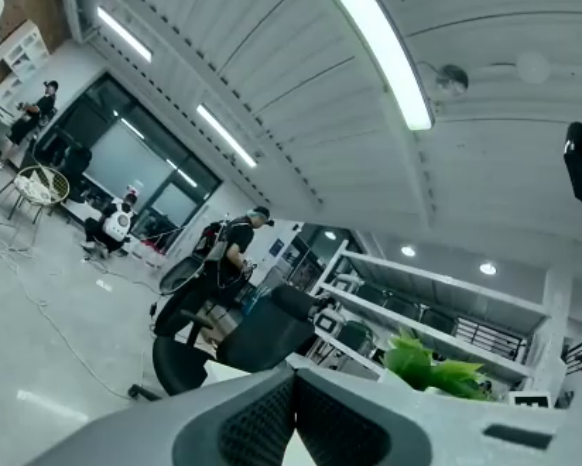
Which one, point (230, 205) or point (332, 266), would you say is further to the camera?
point (230, 205)

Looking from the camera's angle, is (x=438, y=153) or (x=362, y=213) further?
(x=362, y=213)

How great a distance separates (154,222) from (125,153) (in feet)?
5.048

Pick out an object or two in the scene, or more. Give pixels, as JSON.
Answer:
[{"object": "plant", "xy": [441, 366]}]

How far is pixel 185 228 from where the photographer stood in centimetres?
427.0

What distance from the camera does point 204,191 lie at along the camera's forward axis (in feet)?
15.103

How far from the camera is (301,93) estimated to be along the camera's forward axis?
83.93 inches

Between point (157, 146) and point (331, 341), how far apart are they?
474.5cm

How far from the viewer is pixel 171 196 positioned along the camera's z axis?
4.208 metres

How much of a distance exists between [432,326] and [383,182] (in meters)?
1.771

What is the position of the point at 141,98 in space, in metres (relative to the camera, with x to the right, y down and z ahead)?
(-2.931, -2.807, 3.496)

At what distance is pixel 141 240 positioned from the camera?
368.3 centimetres

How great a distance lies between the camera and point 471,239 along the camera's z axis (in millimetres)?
1964

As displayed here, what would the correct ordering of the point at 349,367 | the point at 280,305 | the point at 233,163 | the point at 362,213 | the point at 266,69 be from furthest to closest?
the point at 233,163 → the point at 362,213 → the point at 349,367 → the point at 266,69 → the point at 280,305

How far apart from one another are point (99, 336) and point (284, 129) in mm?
2996

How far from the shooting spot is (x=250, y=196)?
5031 mm

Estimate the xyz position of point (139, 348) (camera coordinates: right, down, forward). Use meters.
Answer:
(-1.308, 0.941, 1.417)

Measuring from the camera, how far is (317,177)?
3.266 metres
